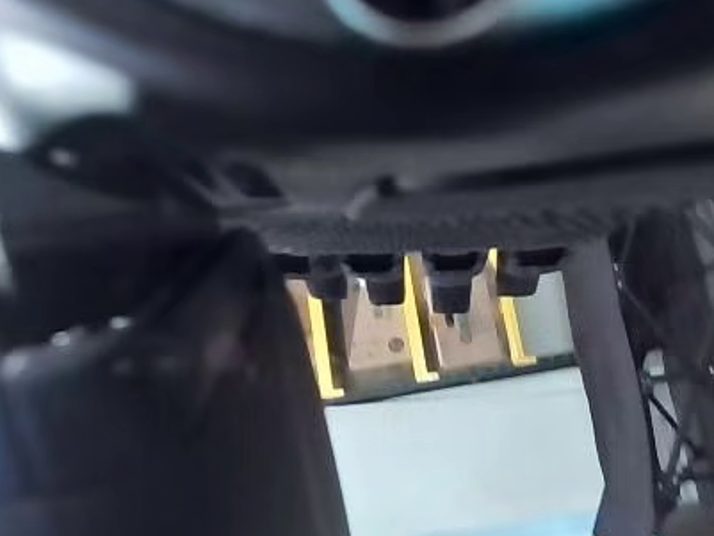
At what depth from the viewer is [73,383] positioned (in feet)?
0.150

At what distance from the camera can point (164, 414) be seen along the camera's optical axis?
1.95 inches

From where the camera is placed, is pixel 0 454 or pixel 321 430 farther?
pixel 321 430

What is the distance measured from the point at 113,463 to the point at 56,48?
0.125ft

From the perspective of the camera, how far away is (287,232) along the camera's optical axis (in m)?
0.069

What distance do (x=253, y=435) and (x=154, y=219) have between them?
25mm

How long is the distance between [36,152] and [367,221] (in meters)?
0.036

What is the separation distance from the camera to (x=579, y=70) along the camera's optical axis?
0.056 metres

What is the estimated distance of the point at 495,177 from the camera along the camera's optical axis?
0.064m

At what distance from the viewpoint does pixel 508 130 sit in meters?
0.059

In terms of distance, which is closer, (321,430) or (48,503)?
(48,503)

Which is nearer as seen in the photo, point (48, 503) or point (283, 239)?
point (48, 503)

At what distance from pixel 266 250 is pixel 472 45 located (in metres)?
0.031

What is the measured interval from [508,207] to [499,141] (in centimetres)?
1.3

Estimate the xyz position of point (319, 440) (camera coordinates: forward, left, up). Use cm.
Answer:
(6.6, 0.5, -2.2)

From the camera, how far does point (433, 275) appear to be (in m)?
0.132

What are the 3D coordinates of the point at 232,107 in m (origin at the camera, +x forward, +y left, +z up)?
(0.054, 0.012, 0.015)

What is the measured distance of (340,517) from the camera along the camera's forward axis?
0.069m

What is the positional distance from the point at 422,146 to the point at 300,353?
0.028 meters

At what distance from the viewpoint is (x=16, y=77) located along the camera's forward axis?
54mm

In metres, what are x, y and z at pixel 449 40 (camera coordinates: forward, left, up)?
(0.055, -0.009, 0.022)
